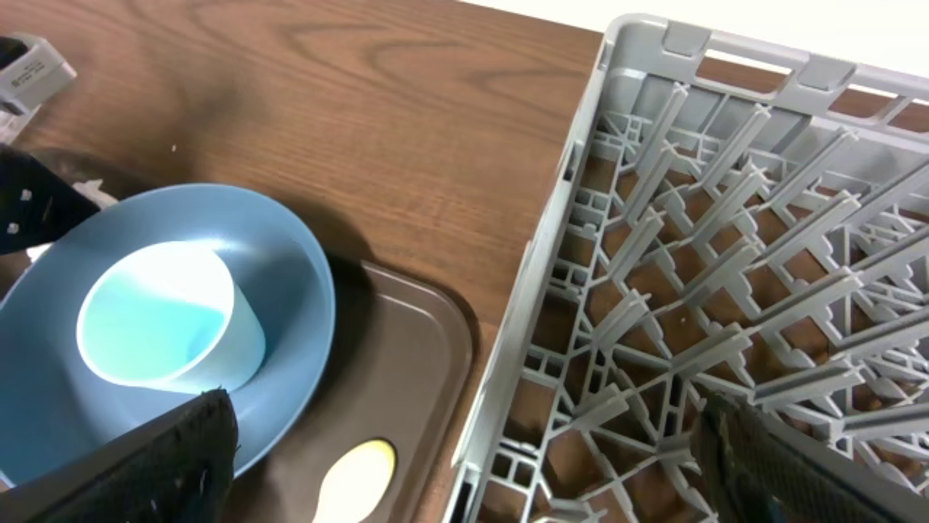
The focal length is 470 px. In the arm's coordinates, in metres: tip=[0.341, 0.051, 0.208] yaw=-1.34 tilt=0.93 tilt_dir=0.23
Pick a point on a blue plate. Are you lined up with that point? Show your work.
Blue plate: pixel (68, 411)
Where the gripper would land if it went straight down: (461, 477)
Error right in the picture: about -0.241 m
Error up in the picture: about 0.040 m
Picture right, in the arm's axes = (cos(yaw), sin(yaw)) = (cos(-1.34), sin(-1.34)) = (0.229, -0.973)
Picture up, in the arm's axes = (-sin(yaw), cos(yaw)) = (0.973, 0.229)
Move = error right * picture right + error up * picture up = -0.241 * (0.229, -0.973) + 0.040 * (0.973, 0.229) = (-0.016, 0.244) m
Goal = tip + move = (0.341, 0.051) + (-0.016, 0.244) = (0.325, 0.295) m
Length of the move = sqrt((-0.016)^2 + 0.244^2) = 0.245 m
Lined up (within 0.02 m)? 0.245 >= 0.02, so no
